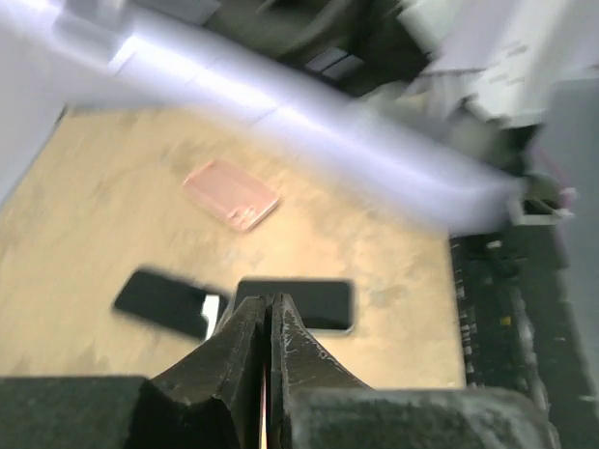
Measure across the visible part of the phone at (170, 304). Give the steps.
True size ~ 6.6 cm
Opposite edges: (163, 326), (180, 277)
Size in pixels = sqrt((180 - 163)**2 + (326 - 277)**2) = 52 px
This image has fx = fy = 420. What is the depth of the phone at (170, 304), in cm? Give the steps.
Distance = focal length * true size / size in pixels = 420 * 6.6 / 52 = 53.3 cm
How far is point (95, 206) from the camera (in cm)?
65.6
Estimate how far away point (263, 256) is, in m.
0.554
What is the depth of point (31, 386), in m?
0.033
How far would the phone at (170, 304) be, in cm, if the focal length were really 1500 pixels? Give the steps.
Distance = focal length * true size / size in pixels = 1500 * 6.6 / 52 = 190.4 cm
